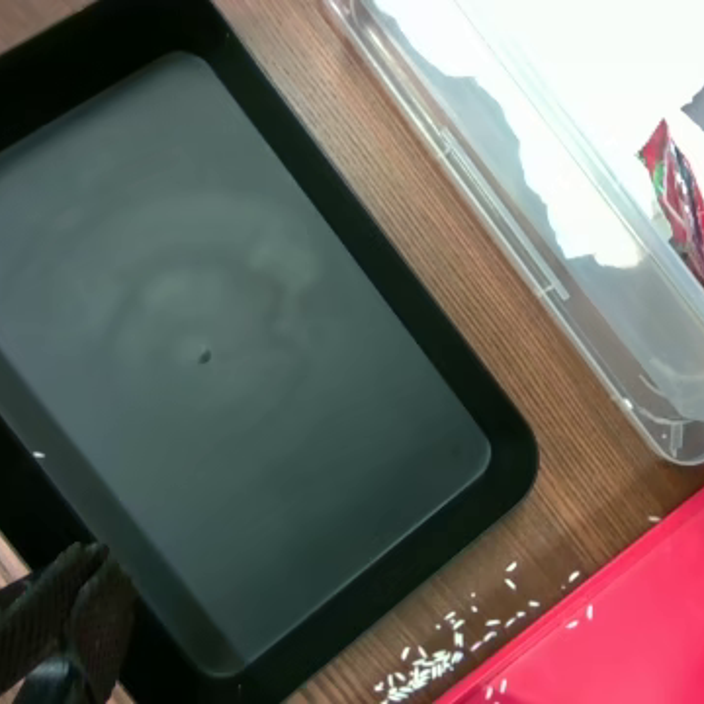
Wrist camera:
**Question:** Give me the in-plane correction for aiming the gripper at the red wrapper. [centimetres]
**Answer:** Right by 10.9 cm; up by 0.7 cm.

**Question:** how far the black tray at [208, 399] from gripper fingers
[centimetres]
**Answer:** 21.9 cm.

**Question:** Along the gripper's axis, how far is the red wrapper ahead of the jaws? [centimetres]
**Answer:** 20.9 cm.

